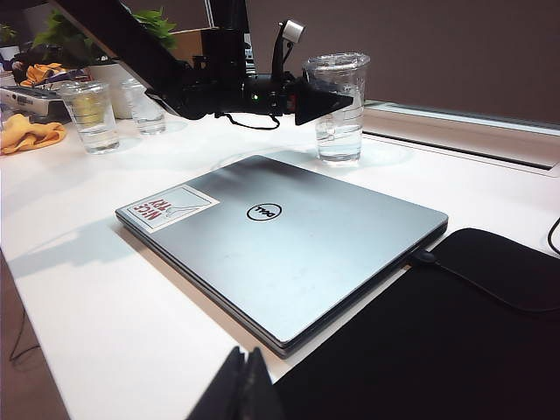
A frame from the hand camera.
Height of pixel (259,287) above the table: 1.9 cm
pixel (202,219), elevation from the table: 2.0 cm
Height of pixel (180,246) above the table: 1.8 cm
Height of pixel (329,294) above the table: 1.9 cm
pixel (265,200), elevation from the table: 2.0 cm
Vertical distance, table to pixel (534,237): 0.0 cm
